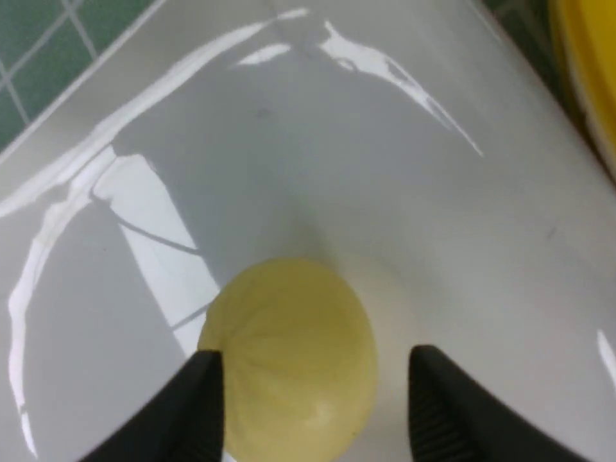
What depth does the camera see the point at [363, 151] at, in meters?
0.173 m
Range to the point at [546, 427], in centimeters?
15.5 cm
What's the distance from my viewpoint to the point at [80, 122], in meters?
0.204 m
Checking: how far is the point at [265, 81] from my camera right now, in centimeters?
18.4 cm
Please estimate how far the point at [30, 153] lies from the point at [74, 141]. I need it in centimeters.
1.8 cm
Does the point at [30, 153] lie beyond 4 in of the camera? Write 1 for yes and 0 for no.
1
